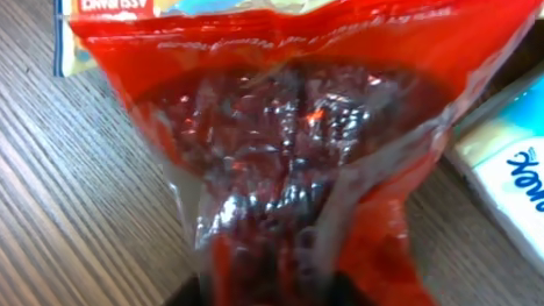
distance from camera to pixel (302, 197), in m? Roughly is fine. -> 0.07 m
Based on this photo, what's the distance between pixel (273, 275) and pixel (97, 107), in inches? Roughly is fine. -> 5 in
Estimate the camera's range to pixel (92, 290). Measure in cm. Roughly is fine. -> 16 cm
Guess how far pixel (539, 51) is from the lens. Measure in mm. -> 118 mm
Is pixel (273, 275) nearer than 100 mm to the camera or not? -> yes
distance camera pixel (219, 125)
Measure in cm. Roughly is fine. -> 7 cm
